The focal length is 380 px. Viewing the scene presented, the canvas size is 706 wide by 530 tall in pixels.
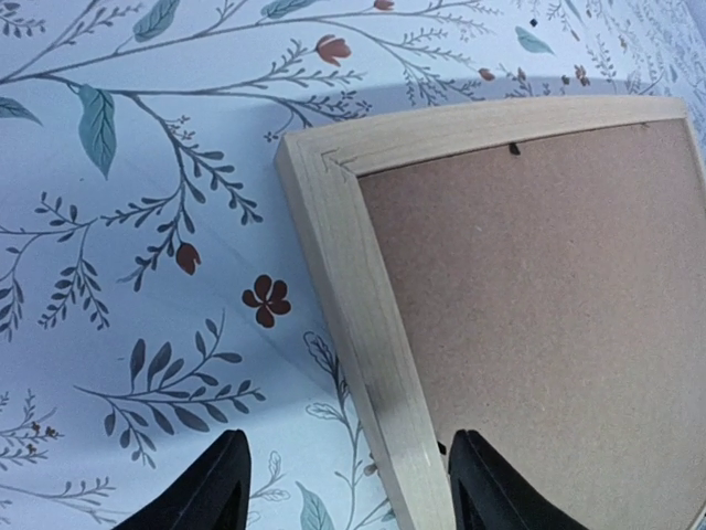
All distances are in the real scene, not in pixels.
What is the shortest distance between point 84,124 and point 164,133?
0.110 ft

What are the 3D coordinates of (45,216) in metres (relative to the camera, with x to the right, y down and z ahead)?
(-0.108, -0.015, 0.103)

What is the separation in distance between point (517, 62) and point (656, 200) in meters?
0.125

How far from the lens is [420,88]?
0.153 meters

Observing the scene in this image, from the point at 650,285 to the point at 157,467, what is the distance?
0.860 feet

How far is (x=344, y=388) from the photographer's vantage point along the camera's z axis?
134 millimetres

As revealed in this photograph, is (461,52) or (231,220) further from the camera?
(461,52)

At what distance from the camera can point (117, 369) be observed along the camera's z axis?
0.109 meters

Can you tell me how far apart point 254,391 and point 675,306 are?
26.0cm

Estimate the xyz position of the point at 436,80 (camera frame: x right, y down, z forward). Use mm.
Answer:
(40, -82, 156)

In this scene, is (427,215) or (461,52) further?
(461,52)

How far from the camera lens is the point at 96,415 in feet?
0.343

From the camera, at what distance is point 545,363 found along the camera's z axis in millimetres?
142

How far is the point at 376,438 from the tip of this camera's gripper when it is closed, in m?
0.034

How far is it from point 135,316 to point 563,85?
249mm

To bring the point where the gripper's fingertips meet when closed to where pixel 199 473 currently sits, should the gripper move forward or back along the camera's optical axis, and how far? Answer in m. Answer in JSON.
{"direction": "back", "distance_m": 0.025}

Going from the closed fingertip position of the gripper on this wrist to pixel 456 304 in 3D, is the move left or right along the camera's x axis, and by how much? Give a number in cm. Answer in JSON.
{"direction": "right", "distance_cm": 3.7}

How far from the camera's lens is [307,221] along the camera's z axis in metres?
0.113

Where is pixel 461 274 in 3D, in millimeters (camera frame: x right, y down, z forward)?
(40, 5, 130)

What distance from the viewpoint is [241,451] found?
88 millimetres

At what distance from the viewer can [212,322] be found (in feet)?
0.397

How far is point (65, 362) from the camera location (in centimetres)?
10.3

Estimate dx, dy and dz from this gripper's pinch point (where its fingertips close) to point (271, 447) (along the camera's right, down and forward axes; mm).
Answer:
(-29, 17, 30)

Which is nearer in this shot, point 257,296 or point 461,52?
point 257,296

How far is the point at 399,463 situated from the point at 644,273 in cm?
17.5
